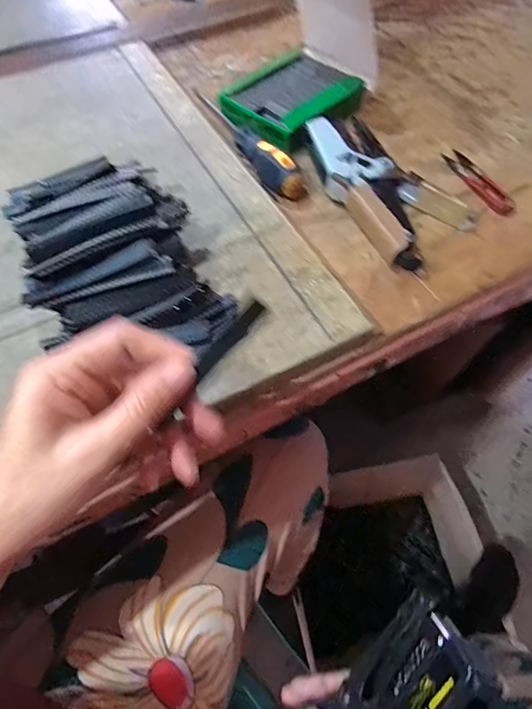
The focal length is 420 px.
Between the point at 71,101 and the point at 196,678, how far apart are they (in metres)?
0.597

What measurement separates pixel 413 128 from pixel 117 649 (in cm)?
58.8

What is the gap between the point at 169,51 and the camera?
567 millimetres

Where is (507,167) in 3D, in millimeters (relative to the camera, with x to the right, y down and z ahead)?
(249, -194, 432)

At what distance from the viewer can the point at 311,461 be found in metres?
0.443

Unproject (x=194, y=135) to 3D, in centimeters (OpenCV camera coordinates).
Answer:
(-7.5, -23.0, 43.8)

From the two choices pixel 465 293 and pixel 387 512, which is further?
pixel 387 512

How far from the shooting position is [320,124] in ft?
1.394

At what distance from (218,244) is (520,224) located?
283 millimetres

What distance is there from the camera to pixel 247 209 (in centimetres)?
37.9

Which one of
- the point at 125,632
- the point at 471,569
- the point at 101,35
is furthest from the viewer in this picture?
the point at 471,569

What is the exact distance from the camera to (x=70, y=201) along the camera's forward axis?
323 millimetres

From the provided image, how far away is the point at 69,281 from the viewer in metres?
0.287

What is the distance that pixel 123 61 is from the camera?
51.7 centimetres

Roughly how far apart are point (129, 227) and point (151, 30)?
0.467 metres

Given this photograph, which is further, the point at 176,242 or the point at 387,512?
the point at 387,512

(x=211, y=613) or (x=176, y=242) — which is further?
(x=211, y=613)

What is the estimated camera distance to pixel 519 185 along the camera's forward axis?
419 millimetres

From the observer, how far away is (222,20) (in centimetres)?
60.8

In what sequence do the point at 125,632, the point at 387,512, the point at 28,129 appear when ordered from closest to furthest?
the point at 125,632
the point at 28,129
the point at 387,512

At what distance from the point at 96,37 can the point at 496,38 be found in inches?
20.93

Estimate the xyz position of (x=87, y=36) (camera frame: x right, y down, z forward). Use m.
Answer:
(-0.234, -0.416, 0.546)

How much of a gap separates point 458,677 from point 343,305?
0.230 metres
